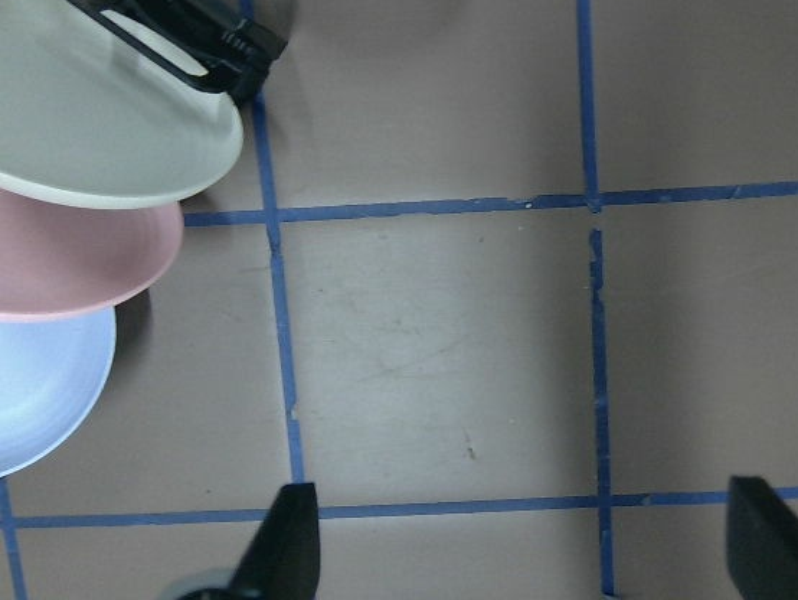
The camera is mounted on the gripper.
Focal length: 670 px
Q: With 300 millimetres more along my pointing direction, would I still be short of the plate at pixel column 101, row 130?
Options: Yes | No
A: No
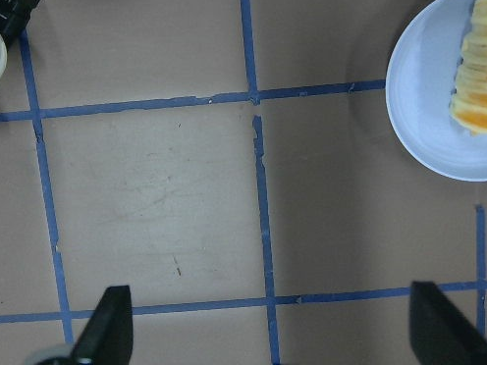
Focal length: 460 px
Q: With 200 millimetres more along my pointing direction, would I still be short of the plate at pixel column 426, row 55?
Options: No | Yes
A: Yes
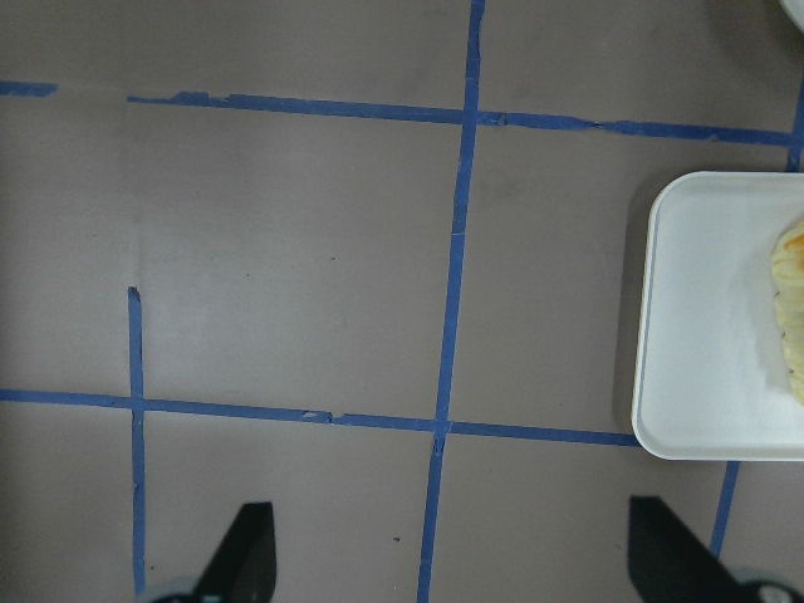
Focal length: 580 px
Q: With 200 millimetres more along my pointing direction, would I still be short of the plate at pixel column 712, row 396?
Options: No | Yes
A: Yes
